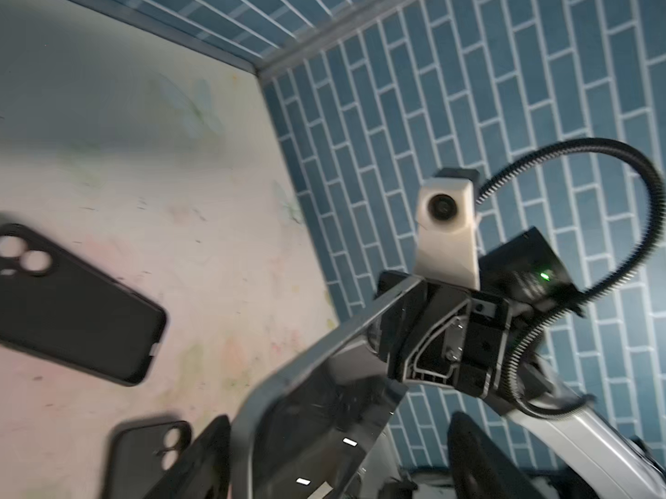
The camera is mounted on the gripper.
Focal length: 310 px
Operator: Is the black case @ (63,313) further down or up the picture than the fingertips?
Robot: Up.
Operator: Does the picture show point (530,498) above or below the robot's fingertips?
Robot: Below.
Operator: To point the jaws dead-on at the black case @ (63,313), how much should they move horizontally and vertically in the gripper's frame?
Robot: Left: 0.215m, down: 0.064m.
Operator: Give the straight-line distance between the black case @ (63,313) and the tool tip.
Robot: 0.264m.
